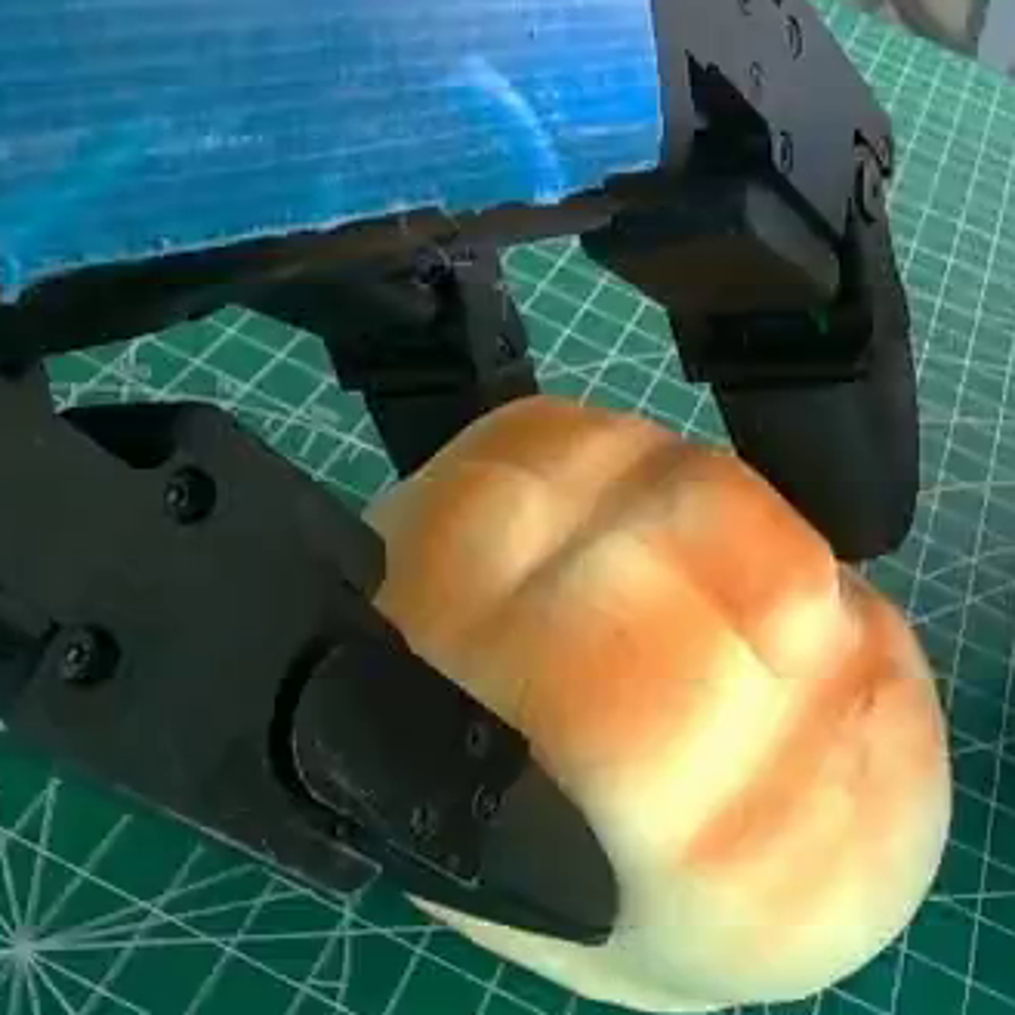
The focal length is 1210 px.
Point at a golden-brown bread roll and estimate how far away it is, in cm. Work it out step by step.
Location: (729, 698)
Endpoints: (619, 415), (720, 1008)
Apparent size = sqrt((720 - 619)**2 + (1008 - 415)**2) = 602 px
Physical size ~ 6.9 cm
Distance = focal length * physical size / apparent size = 1210 * 6.9 / 602 = 13.9 cm
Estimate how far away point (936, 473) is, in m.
0.240
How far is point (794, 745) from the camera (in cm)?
13.3
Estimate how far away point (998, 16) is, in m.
1.113
